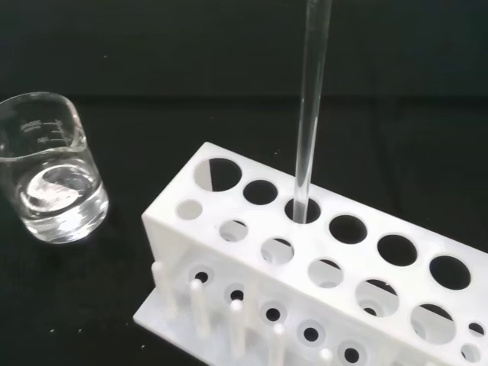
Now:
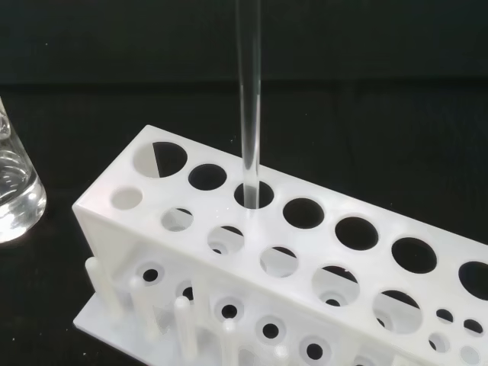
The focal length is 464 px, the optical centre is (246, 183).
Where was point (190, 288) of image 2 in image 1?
[239, 291]
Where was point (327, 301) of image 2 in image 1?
[365, 310]
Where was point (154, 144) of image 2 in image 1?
[211, 159]
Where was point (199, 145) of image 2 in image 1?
[253, 162]
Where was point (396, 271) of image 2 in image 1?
[433, 287]
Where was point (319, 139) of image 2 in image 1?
[359, 154]
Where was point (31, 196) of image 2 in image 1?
[96, 201]
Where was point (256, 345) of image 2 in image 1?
[298, 347]
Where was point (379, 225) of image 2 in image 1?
[418, 243]
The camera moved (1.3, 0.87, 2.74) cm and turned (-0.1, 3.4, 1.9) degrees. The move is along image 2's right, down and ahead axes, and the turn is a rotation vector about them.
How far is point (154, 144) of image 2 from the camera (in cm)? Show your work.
Same point in image 1: (211, 159)
Lens distortion: small
Corrected for the turn = (211, 159) rotated by (0.1, -3.4, -1.9) degrees = (182, 160)
Shift in x = 182 − 154 = 28 px
Pixels from centre = 182 − 246 = -64 px
Depth = (focal length × move right − pixels from centre × move ahead) / shift = (464 × 1.3 − (-64) × 2.74) / 28 = (603.2 − (-175.36)) / 28 = 778.56 / 28 = 27.8 cm
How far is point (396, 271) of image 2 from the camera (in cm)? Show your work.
Same point in image 1: (433, 287)
Lens distortion: small
Corrected for the turn = (433, 287) rotated by (0.1, -3.4, -1.9) degrees = (405, 278)
Shift in x = 405 − 396 = 9 px, too small to triangulate
Estimated depth ≈ 21.9 cm
